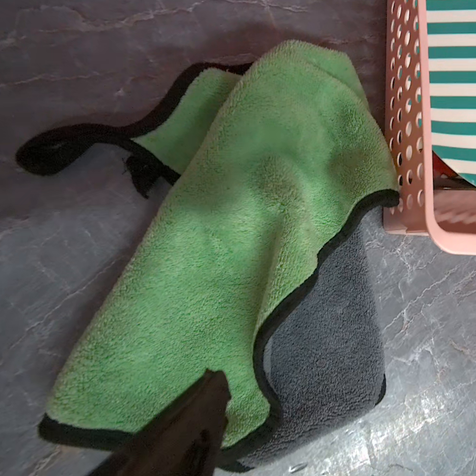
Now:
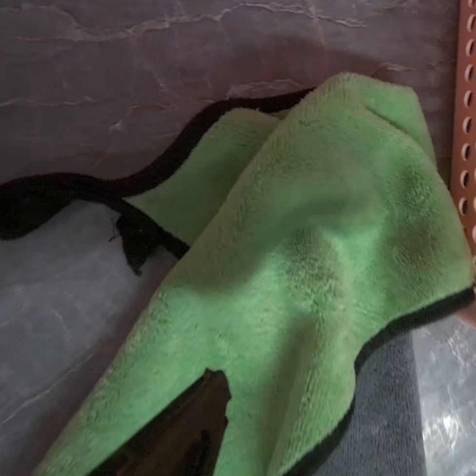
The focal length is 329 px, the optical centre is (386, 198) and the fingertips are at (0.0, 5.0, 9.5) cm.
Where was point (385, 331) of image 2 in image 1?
[340, 233]
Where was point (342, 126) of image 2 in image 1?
[290, 74]
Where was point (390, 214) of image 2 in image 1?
[335, 145]
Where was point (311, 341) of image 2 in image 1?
[281, 231]
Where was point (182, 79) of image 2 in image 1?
[166, 56]
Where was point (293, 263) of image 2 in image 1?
[263, 179]
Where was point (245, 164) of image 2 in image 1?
[221, 104]
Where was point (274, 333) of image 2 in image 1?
[253, 233]
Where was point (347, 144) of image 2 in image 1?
[295, 88]
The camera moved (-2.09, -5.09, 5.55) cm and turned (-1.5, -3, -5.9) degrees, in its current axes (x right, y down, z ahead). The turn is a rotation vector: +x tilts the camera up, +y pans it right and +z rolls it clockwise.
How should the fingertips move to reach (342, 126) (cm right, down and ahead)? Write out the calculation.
Match in image 1: (290, 74)
Lens distortion: small, but non-square pixels can throw off triangulation
Estimated depth ≈ 14.4 cm
Right of the camera ≈ -1.9 cm
Down from the camera ≈ -2.9 cm
From the fingertips = (right, down, depth) − fingertips = (-1.9, -2.9, 14.4) − (0.0, 5.0, 9.5) = (-1.9, -7.9, 4.9) cm
Between the fingers? no
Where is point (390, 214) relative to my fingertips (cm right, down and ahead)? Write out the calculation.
Match in image 1: (335, 145)
Lens distortion: small
Corrected for the turn = (335, 145) rotated by (1.5, 3, 5.9) degrees = (358, 132)
Parallax in y = 132 − 214 = -82 px
Pixels from centre = 132 − 198 = -66 px
Depth = (focal length × move down − pixels from centre × move ahead) ÷ parallax = (329 × (-5.09) − (-66) × 5.55) ÷ (-82) = (-1674.61 − (-366.3)) ÷ (-82) = -1308.31 ÷ (-82) = 16.0 cm
Right of the camera = (x − centre x) × depth ÷ focal length = (390 − 386) × 16.0 ÷ 329 = 0.2 cm
Down from the camera = (y − centre y) × depth ÷ focal length = (214 − 198) × 16.0 ÷ 329 = 0.8 cm
From the fingertips = (right, down, depth) − fingertips = (0.2, 0.8, 16.0) − (0.0, 5.0, 9.5) = (0.2, -4.2, 6.5) cm
Between the fingers? no
